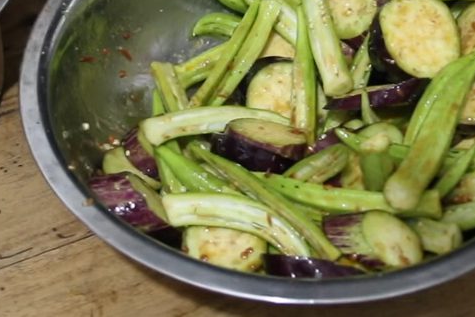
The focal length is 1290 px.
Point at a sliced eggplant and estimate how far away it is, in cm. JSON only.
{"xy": [306, 267], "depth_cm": 78.4}
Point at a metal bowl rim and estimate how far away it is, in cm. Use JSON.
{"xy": [248, 281], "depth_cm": 75.1}
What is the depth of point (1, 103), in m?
0.938
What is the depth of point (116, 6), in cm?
94.8
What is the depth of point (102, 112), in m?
0.933
